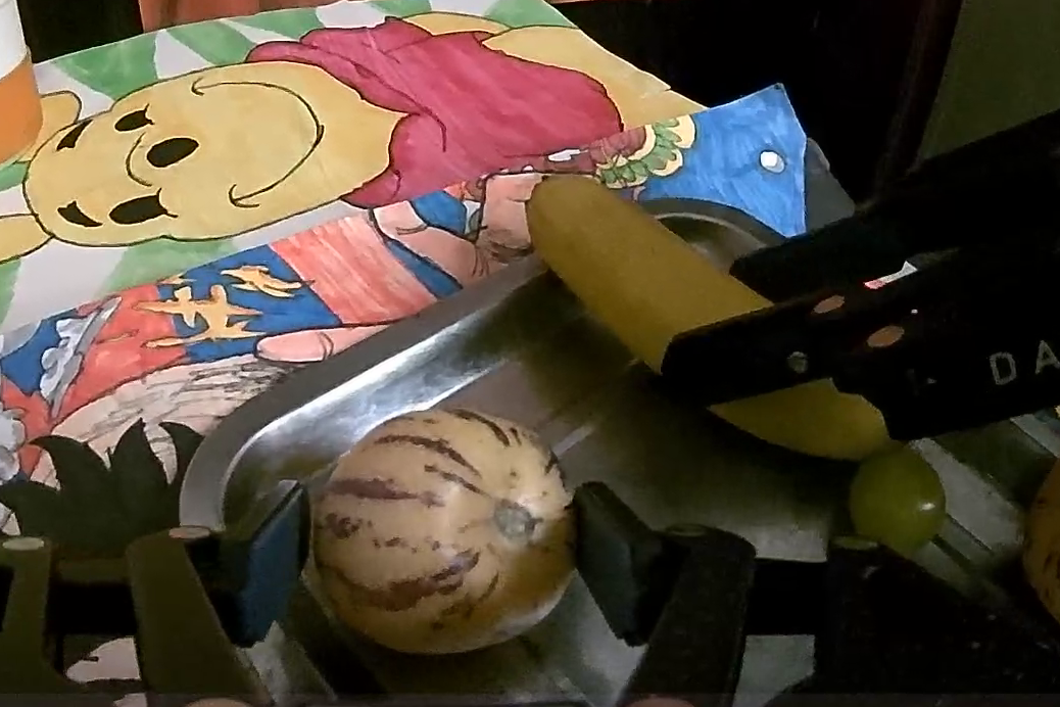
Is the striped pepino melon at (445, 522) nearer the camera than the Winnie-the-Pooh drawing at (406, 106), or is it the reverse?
the striped pepino melon
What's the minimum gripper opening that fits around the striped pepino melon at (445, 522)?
~4.5 cm
